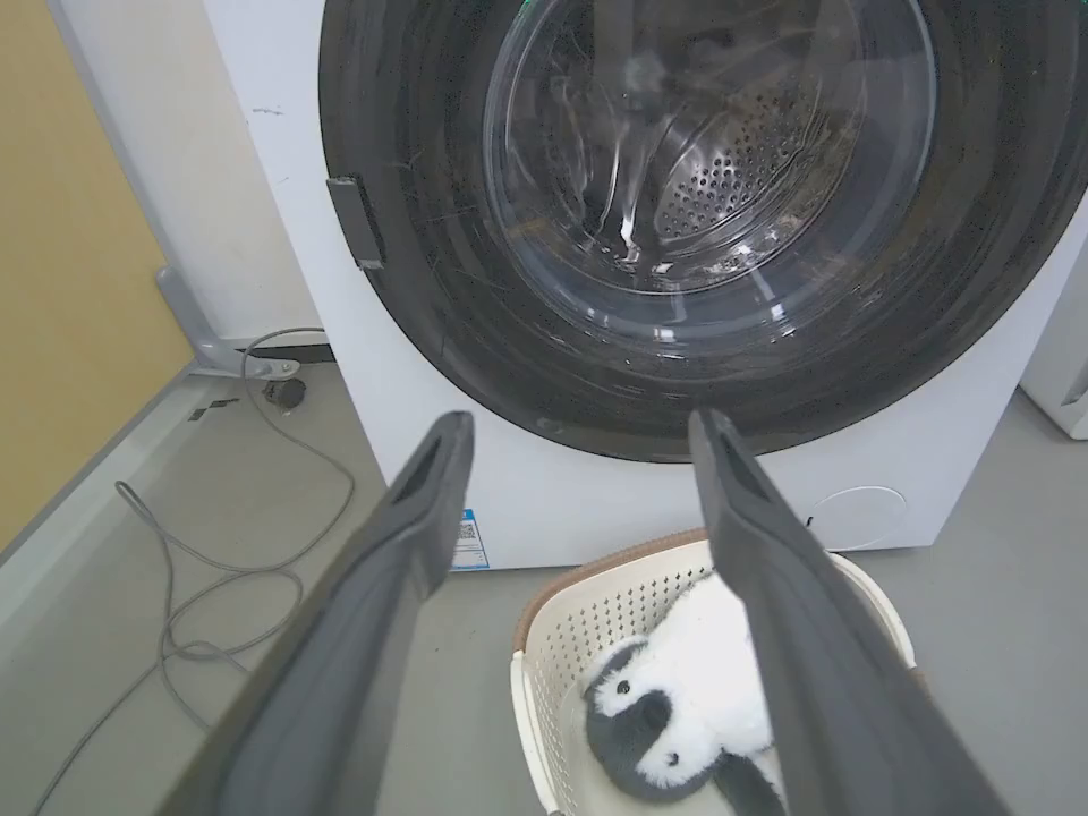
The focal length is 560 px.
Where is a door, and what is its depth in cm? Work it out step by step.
Pixel: (441, 319)
Edges: (343, 231), (1062, 231)
Size in the image = 1062 - 343 = 719 px
Physical size ≈ 48.7 cm
Depth = focal length × physical size / size in the image = 560 × 48.7 / 719 = 37.9 cm
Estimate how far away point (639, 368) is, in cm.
46.6
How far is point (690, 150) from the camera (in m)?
0.42
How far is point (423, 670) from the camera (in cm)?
61.1
